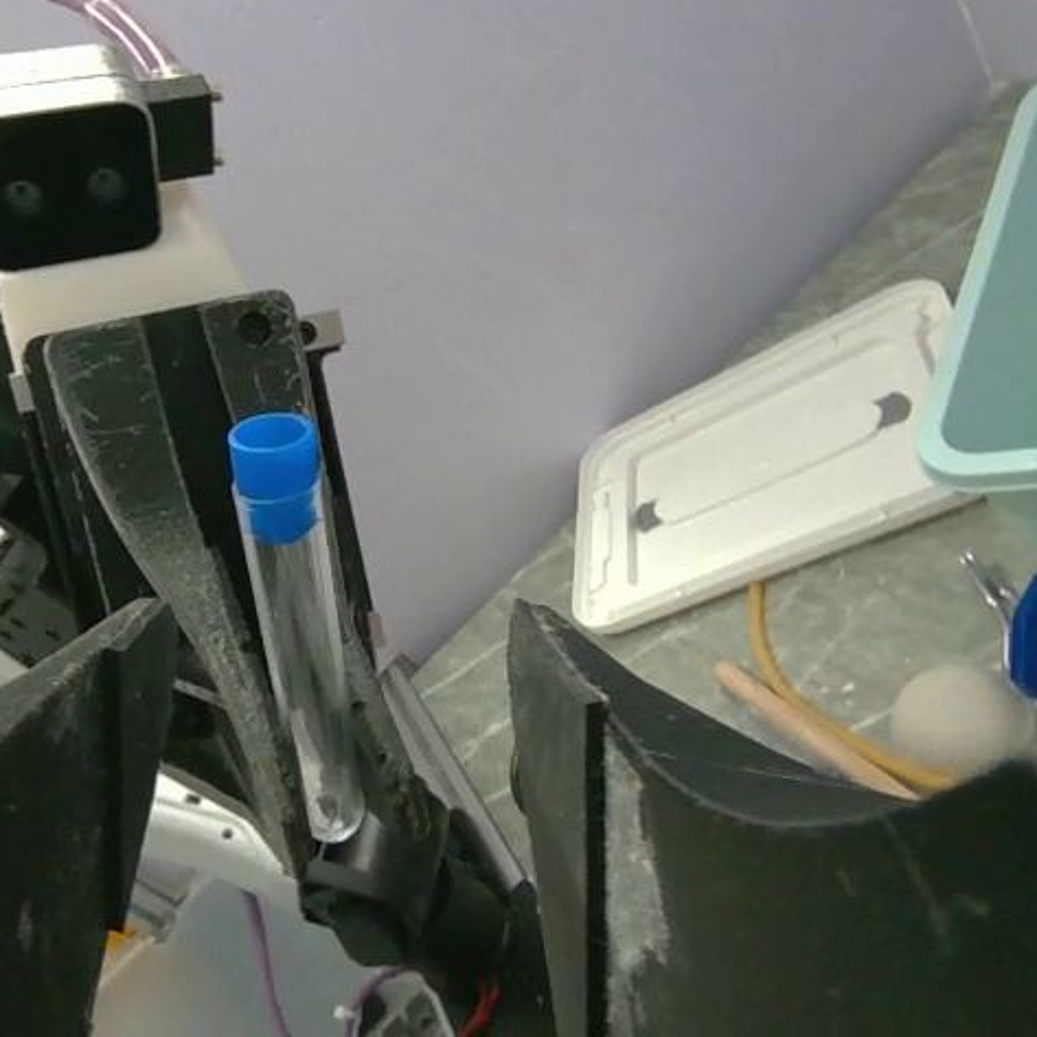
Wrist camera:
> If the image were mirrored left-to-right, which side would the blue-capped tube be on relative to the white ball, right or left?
right
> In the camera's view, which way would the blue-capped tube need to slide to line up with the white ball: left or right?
right
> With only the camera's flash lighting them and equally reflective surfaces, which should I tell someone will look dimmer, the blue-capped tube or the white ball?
the white ball
